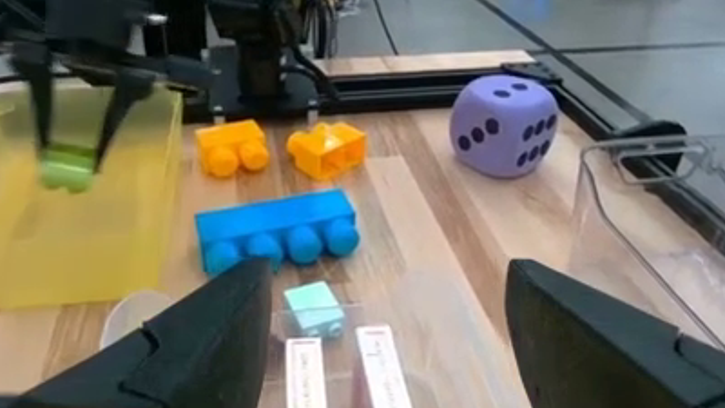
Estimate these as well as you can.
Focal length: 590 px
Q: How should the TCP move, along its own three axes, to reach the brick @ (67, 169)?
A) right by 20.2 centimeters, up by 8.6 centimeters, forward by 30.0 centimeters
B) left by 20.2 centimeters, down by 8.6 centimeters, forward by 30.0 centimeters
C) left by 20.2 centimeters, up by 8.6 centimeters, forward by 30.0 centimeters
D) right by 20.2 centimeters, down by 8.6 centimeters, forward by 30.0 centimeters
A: B)
